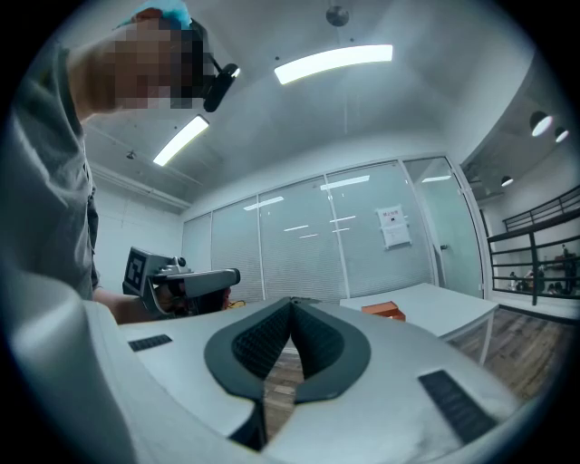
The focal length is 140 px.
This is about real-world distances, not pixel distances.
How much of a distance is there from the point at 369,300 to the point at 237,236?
6.610 feet

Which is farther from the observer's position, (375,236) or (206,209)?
(206,209)

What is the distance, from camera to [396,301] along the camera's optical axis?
38.12 inches

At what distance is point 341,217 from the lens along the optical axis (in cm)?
166.2

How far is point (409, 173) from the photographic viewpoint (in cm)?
145.9

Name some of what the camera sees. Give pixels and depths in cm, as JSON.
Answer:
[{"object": "box", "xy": [382, 312], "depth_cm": 74.1}]

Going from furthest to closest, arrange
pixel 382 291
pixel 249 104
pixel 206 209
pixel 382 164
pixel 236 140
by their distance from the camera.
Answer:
pixel 206 209 > pixel 236 140 > pixel 249 104 > pixel 382 164 > pixel 382 291

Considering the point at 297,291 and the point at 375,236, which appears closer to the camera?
the point at 375,236

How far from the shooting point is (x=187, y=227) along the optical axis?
108.56 inches

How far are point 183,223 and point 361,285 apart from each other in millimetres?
3814

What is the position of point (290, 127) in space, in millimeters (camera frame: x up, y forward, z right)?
(1867, 2158, 9)

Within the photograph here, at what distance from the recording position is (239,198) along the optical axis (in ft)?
7.528

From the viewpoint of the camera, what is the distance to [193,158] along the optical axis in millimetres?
2443

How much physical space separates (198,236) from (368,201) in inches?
120.96

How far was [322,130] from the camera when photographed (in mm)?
2030

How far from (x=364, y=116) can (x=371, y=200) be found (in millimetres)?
1657

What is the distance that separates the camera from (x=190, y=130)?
4.209 feet

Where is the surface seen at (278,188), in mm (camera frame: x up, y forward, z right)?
(640, 2059, -175)
